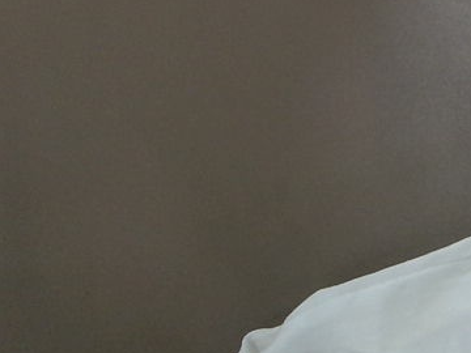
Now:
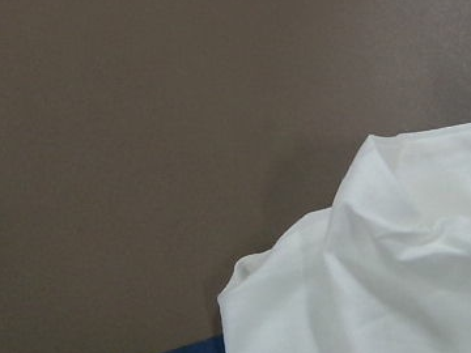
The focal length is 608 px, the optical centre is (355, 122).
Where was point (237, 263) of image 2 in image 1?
[246, 336]
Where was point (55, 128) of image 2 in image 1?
[65, 186]
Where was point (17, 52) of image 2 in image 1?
[29, 104]
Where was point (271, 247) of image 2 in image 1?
[280, 324]
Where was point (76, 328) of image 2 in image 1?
out of view
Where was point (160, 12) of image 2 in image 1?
[174, 64]
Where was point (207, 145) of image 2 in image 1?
[218, 208]
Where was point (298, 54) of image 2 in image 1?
[314, 112]
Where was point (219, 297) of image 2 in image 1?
out of view
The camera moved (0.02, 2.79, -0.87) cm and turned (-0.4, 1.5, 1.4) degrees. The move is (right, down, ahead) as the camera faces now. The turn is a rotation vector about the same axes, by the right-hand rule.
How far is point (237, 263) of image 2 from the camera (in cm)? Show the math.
In image 1: (246, 336)
Lens distortion: small
Corrected for the turn = (246, 336) rotated by (0.4, -1.5, -1.4) degrees = (235, 335)
Disparity in y = 335 - 263 = 72 px
Pixels from centre = 335 - 122 = 213 px
Depth = (focal length * move down - pixels from centre * move ahead) / disparity = (608 * 2.79 - 213 * (-0.87)) / 72 = (1696.32 - (-185.31)) / 72 = 1881.63 / 72 = 26.1 cm
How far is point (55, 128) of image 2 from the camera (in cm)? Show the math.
In image 1: (65, 186)
Lens distortion: small
Corrected for the turn = (65, 186) rotated by (0.4, -1.5, -1.4) degrees = (47, 190)
Disparity in y = 190 - 128 = 62 px
Pixels from centre = 190 - 122 = 68 px
Depth = (focal length * move down - pixels from centre * move ahead) / disparity = (608 * 2.79 - 68 * (-0.87)) / 62 = (1696.32 - (-59.16)) / 62 = 1755.48 / 62 = 28.3 cm
